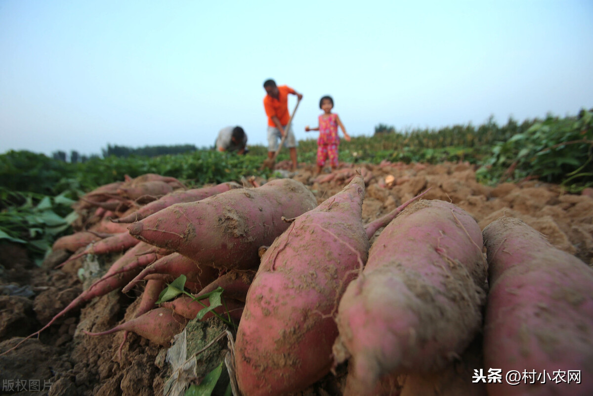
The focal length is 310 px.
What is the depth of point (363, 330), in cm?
118.7
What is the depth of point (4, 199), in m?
2.976
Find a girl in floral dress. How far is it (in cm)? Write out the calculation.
Location: (328, 134)
Endpoints: (328, 96), (331, 169)
Span in the image = √((331 - 328)² + (169 - 96)²) = 73 px
Actual span ≈ 116.1 cm
Depth = focal length · actual span / span in the image = 310 · 116.1 / 73 = 493.0 cm
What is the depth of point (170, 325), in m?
1.653
